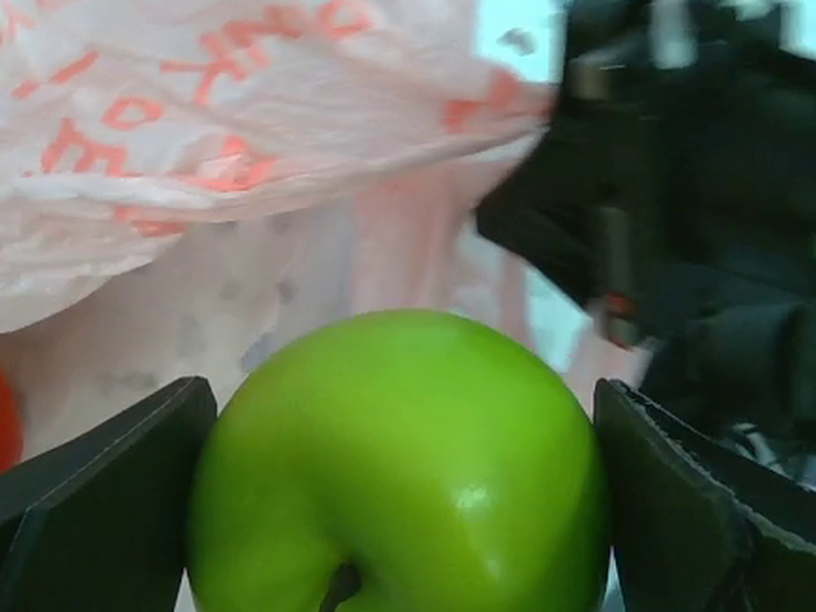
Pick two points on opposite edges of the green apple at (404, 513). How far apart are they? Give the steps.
Actual size ~ 6.6 cm
Edge pixels: (189, 513), (605, 513)
Apparent size = 605 - 189 = 416 px
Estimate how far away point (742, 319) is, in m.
0.378
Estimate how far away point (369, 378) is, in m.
0.108
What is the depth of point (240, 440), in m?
0.112
